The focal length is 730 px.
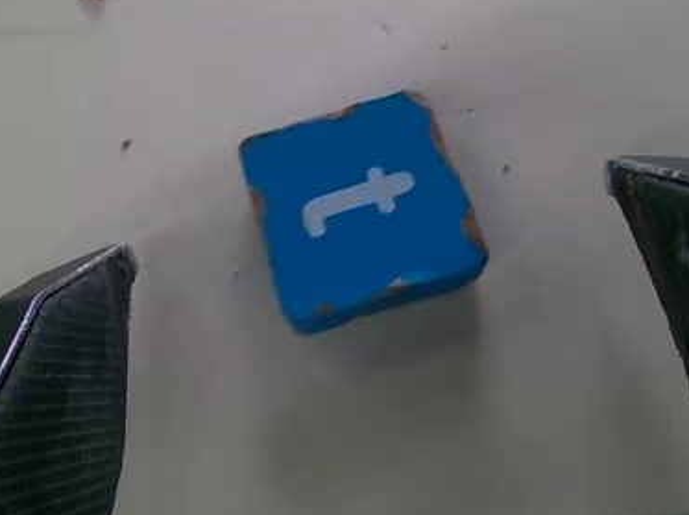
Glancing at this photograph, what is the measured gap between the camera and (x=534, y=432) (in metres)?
0.11

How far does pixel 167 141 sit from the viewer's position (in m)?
0.13

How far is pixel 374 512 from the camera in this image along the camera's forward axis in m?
0.11

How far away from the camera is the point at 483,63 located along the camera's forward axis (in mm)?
128

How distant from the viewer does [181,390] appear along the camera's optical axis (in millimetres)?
113

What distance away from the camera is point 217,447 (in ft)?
0.36

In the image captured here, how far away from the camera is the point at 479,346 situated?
0.376 feet

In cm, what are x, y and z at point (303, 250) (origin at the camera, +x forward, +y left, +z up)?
(10.1, 0.6, 0.1)

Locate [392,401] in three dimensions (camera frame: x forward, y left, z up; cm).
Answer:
(11.3, -0.7, -2.2)

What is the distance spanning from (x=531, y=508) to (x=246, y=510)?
41 millimetres

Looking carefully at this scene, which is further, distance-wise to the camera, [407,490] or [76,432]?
[407,490]

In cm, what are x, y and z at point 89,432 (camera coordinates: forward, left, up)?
(8.1, 2.8, -2.0)

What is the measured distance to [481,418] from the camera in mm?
111

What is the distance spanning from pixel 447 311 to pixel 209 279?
0.126 ft

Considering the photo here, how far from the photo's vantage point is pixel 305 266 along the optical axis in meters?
0.10

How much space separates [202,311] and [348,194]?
3.2 centimetres

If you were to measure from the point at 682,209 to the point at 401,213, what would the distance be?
3.6 cm

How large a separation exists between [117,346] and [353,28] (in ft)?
0.24

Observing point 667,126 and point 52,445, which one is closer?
point 52,445

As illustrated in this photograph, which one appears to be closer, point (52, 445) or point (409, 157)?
point (52, 445)
